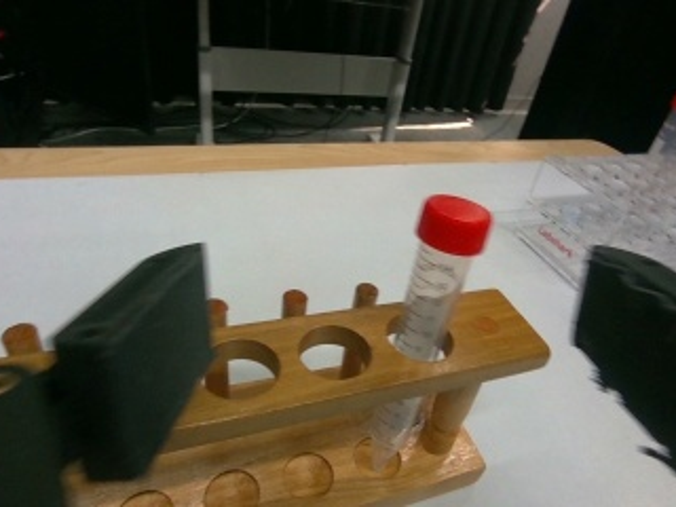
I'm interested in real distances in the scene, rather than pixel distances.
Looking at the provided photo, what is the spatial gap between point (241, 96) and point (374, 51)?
2.168ft

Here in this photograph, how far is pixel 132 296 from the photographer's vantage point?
0.250 ft

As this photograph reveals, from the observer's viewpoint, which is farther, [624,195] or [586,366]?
[624,195]

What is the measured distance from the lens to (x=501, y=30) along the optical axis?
2.34 metres

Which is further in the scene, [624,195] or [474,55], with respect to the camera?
[474,55]

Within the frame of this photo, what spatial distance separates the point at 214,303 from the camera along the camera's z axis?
16.9 centimetres

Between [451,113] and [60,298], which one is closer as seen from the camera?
[60,298]

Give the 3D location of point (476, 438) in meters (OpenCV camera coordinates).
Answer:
(0.068, 0.091, 0.223)

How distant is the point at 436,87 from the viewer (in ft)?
7.96

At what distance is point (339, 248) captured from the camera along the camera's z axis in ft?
1.10

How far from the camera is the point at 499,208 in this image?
0.42 meters

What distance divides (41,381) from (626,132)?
4.953ft

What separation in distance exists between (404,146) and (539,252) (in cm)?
24.9

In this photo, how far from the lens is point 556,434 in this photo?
230 mm

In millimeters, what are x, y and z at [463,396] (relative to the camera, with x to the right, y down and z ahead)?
(47, 54, 171)

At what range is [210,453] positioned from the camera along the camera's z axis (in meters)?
0.18

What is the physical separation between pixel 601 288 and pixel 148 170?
16.28 inches
